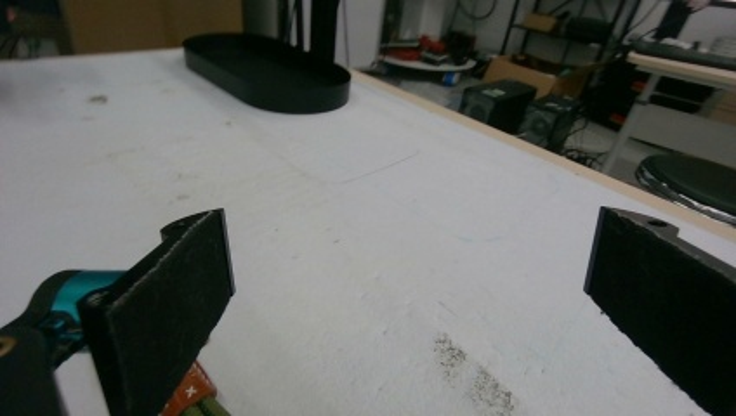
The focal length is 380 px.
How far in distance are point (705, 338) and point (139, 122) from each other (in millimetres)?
457

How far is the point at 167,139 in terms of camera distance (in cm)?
36.7

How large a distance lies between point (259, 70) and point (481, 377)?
1.757 feet

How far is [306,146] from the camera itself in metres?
0.388

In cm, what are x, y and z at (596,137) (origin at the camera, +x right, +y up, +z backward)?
(140.4, 42.8, -230.5)

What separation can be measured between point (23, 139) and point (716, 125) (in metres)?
1.992

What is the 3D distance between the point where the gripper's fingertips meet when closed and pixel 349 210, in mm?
192

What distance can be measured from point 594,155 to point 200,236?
2.363m

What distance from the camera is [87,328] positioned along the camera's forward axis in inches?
2.08

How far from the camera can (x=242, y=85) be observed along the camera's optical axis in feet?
1.475

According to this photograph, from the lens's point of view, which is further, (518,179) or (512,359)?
(518,179)

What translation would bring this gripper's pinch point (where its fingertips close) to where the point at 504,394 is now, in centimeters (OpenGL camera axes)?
(6.0, -8.7, -7.6)

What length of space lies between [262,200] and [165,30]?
67.29 inches

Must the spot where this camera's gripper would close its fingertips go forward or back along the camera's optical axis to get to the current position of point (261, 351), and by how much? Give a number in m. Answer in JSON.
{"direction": "forward", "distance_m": 0.081}

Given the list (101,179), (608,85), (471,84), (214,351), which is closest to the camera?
(214,351)

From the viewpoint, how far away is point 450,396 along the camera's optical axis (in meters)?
0.184

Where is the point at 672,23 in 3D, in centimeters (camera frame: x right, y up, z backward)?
(110.5, 66.8, -135.9)

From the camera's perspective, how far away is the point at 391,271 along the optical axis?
251mm

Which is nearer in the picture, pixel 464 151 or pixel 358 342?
pixel 358 342

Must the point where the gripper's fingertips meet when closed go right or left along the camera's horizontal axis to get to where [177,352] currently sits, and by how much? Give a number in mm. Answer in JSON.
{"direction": "left", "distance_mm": 44}

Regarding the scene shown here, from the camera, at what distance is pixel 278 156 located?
363mm

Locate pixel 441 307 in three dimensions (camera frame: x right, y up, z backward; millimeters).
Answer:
(45, -61, -230)

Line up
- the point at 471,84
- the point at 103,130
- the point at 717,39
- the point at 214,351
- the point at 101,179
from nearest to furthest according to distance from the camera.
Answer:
the point at 214,351, the point at 101,179, the point at 103,130, the point at 717,39, the point at 471,84

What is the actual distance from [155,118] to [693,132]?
1.871 metres

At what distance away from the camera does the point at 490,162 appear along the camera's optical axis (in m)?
0.403

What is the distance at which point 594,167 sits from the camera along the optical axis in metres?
1.914
